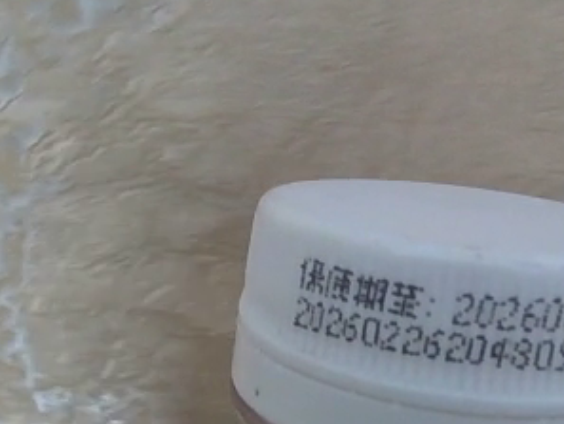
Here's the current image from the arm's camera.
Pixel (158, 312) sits 11 centimetres from the camera.
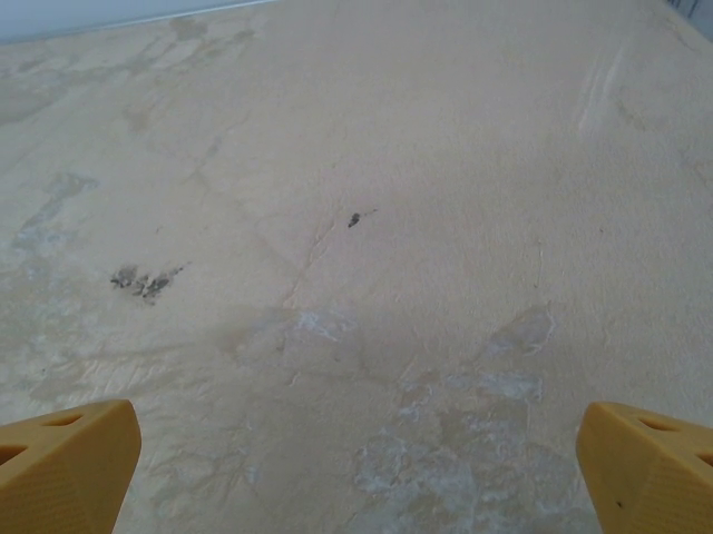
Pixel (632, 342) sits 15 centimetres from the camera.
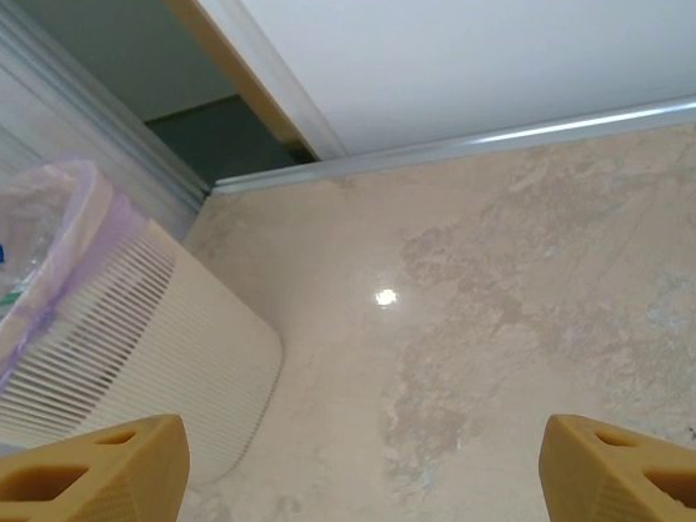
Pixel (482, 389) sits 46 centimetres from the camera.
